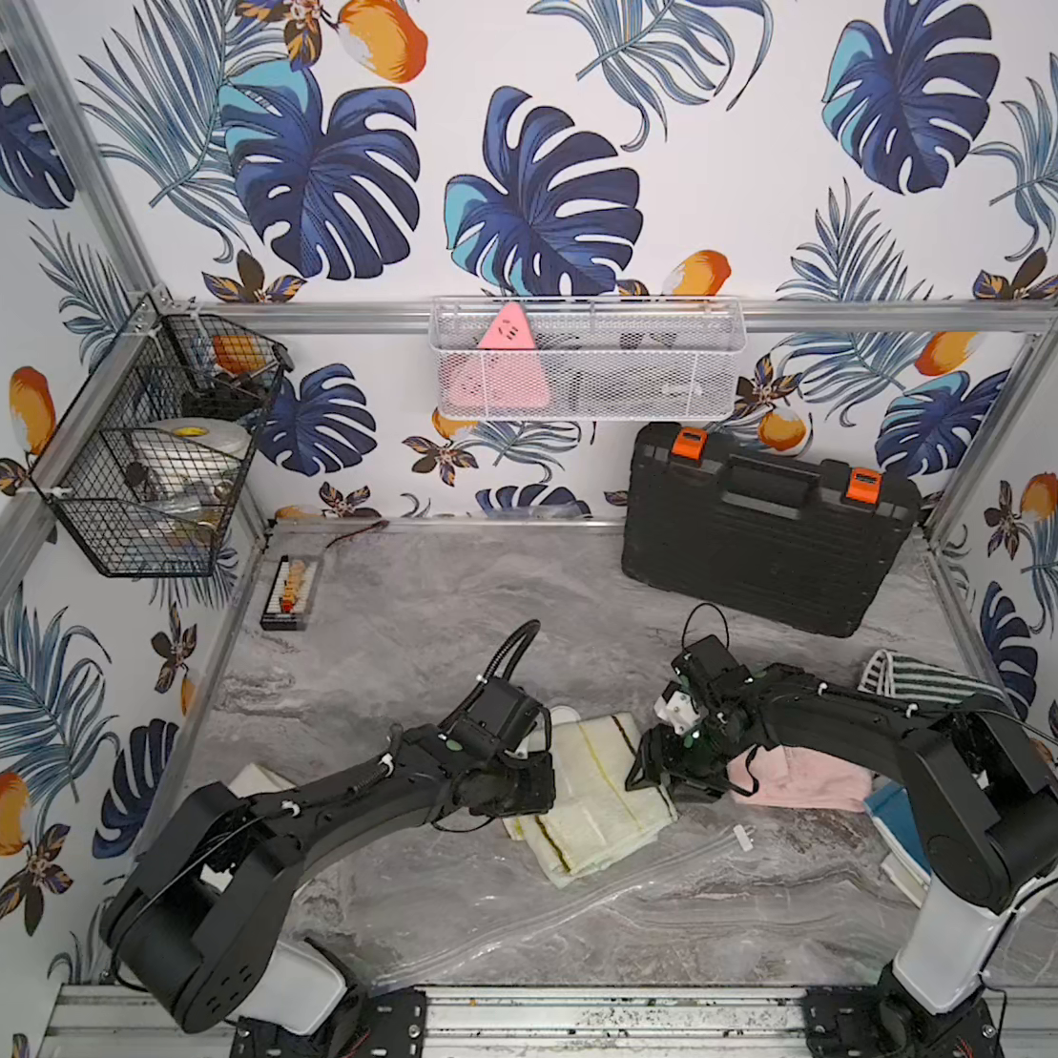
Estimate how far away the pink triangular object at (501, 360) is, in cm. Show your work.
Endpoints: (501, 307), (501, 414)
Actual span ~ 13.1 cm
Apparent span = 414 - 307 = 107 px
Focal length ~ 710 px
Depth = focal length * actual span / apparent span = 710 * 13.1 / 107 = 86.9 cm
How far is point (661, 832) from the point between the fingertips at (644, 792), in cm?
5.6
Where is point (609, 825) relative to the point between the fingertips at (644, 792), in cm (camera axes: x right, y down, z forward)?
-4.8, 2.9, -4.5
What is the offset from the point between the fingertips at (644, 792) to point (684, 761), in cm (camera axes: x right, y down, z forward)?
3.6, -5.8, -8.6
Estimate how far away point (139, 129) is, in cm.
79.1
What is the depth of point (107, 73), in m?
0.752
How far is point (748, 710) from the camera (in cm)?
69.8
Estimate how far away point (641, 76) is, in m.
0.752
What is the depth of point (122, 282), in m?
0.896
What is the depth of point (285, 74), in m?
0.748
